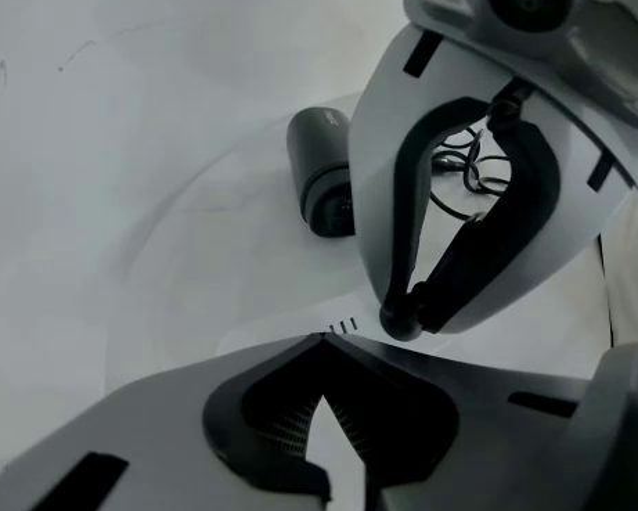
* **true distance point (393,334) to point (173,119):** 29.2 cm.
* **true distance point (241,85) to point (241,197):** 15.3 cm.
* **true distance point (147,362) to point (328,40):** 46.6 cm.
